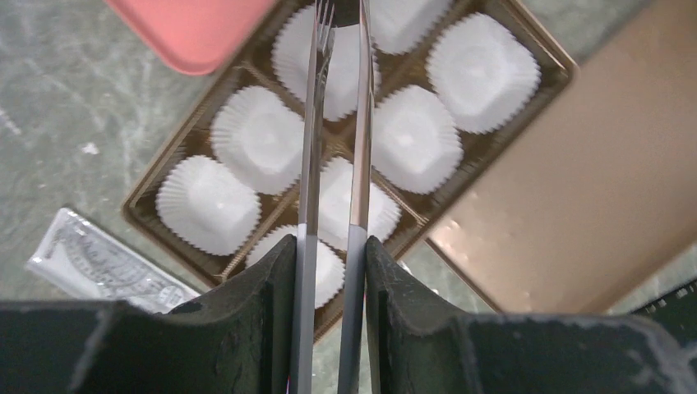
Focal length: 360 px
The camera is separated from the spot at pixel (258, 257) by 32.2 centimeters.
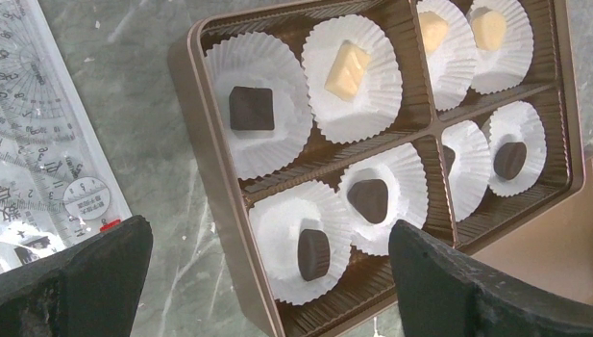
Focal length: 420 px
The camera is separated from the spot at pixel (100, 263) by 10.9 centimeters.
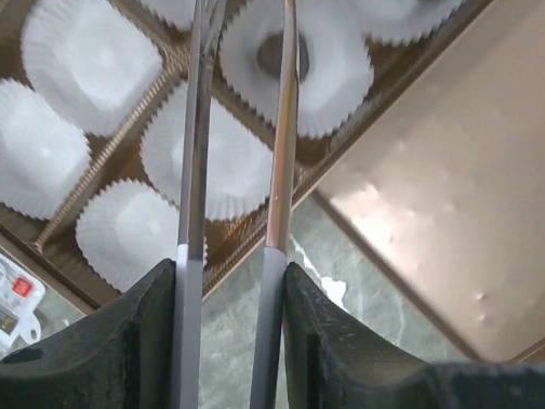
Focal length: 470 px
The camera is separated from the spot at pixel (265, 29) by 27.2 centimeters.
